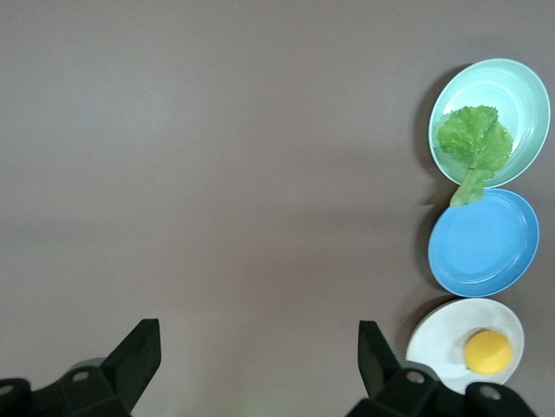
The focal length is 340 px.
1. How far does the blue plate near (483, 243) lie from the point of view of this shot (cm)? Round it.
Close to 59 cm.
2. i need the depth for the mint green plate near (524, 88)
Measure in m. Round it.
0.52 m, roughly.
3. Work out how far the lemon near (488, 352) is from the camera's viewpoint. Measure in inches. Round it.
Its depth is about 24 in.
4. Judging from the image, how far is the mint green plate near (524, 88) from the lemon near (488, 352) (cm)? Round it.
Somewhere around 45 cm.
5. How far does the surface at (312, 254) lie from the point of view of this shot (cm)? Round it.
I'd estimate 58 cm.
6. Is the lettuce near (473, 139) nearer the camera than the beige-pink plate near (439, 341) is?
Yes.
